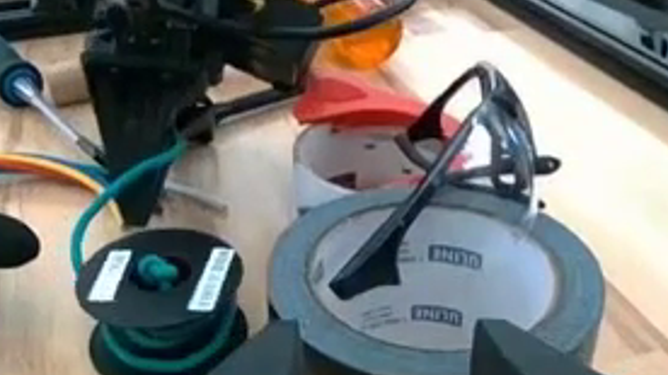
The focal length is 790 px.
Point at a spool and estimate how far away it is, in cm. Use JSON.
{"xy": [158, 281], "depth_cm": 32.5}
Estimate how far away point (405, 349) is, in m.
0.218
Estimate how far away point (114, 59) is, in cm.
35.6
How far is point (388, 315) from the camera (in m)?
0.273
